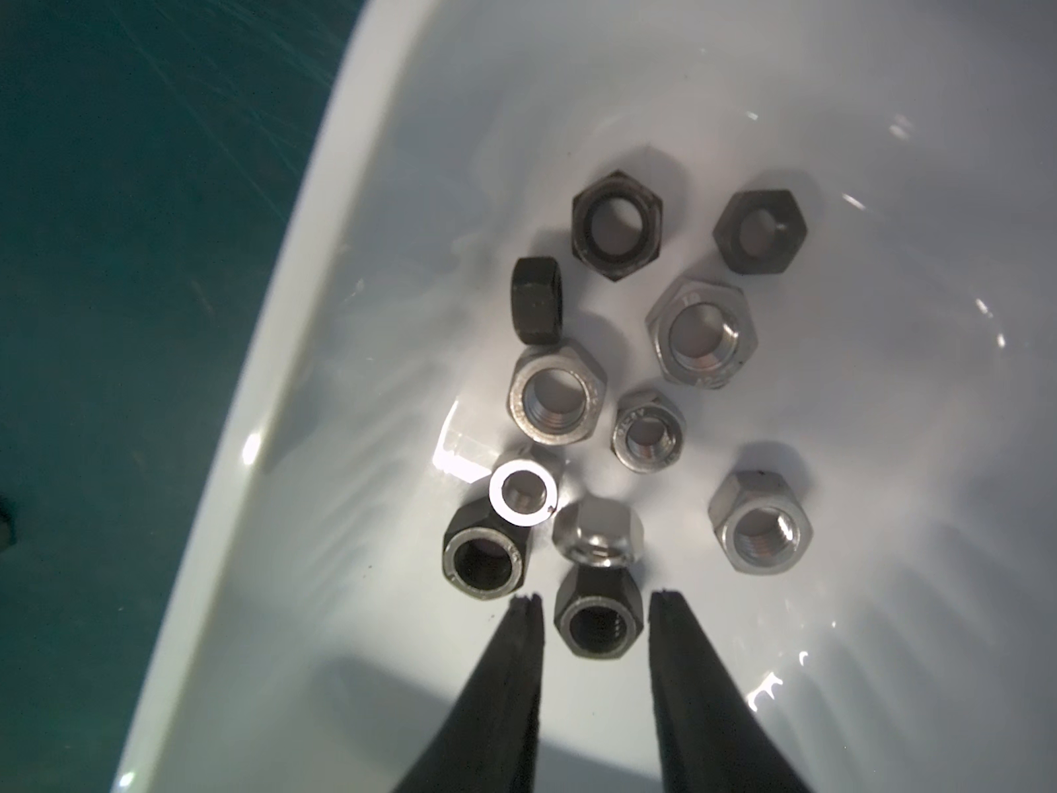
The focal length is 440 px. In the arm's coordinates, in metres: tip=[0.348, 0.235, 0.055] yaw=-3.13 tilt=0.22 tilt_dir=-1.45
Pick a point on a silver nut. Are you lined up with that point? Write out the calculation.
Silver nut: pixel (757, 516)
Going straight down, the gripper lands at: (605, 549)
Offset right in the picture ≈ 0.043 m
Offset up in the picture ≈ 0.009 m
Picture right, in the arm's axes = (cos(yaw), sin(yaw)) = (cos(-3.13), sin(-3.13)) = (-1.000, -0.012)
Picture up, in the arm's axes = (-sin(yaw), cos(yaw)) = (0.012, -1.000)
Move = offset right × picture right + offset up × picture up = 0.043 × (-1.000, -0.012) + 0.009 × (0.012, -1.000) = (-0.043, -0.010) m
Target = tip + move = (0.348, 0.235) + (-0.043, -0.010) = (0.305, 0.225) m
Distance to move = √((-0.043)² + (-0.010)²) = 0.044 m
Lined up (within 0.02 m)? 0.044 ≥ 0.02, so no
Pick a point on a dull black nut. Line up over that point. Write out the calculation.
Dull black nut: pixel (537, 273)
Going straight down, the gripper lands at: (605, 549)
Offset right in the picture ≈ -0.017 m
Offset up in the picture ≈ 0.070 m
Picture right, in the arm's axes = (cos(yaw), sin(yaw)) = (cos(-3.13), sin(-3.13)) = (-1.000, -0.012)
Picture up, in the arm's axes = (-sin(yaw), cos(yaw)) = (0.012, -1.000)
Move = offset right × picture right + offset up × picture up = -0.017 × (-1.000, -0.012) + 0.070 × (0.012, -1.000) = (0.018, -0.070) m
Target = tip + move = (0.348, 0.235) + (0.018, -0.070) = (0.366, 0.165) m
Distance to move = √(0.018² + (-0.070)²) = 0.072 m
Lined up already (within 0.02 m)? 0.072 ≥ 0.02, so no
